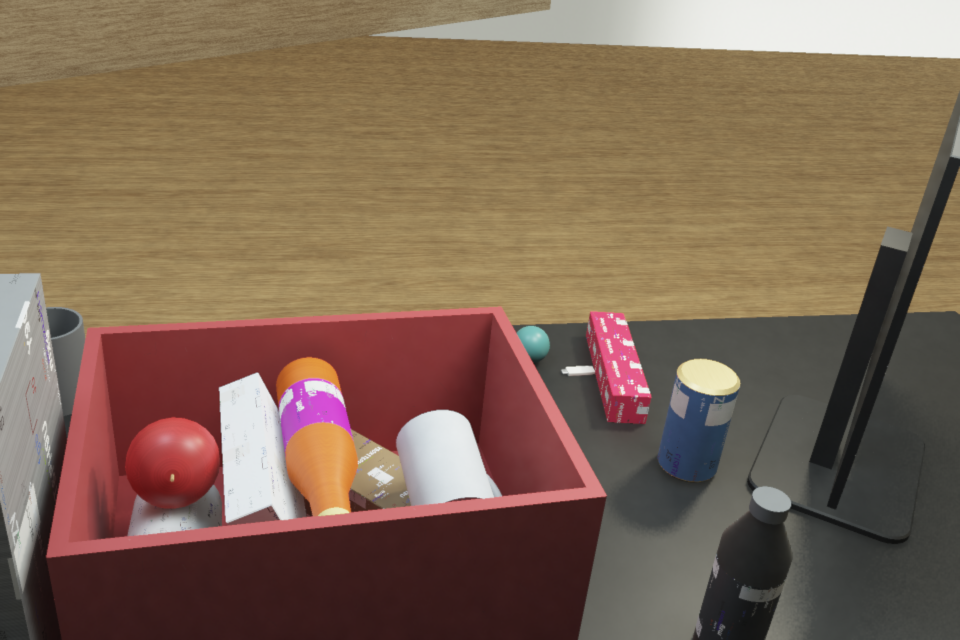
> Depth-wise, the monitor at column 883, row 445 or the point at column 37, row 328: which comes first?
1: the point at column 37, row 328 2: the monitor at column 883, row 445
1
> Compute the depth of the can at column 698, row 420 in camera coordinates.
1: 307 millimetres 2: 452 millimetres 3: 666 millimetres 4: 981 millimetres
4
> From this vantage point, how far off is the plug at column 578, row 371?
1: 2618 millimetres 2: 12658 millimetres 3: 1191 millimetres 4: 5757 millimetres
3
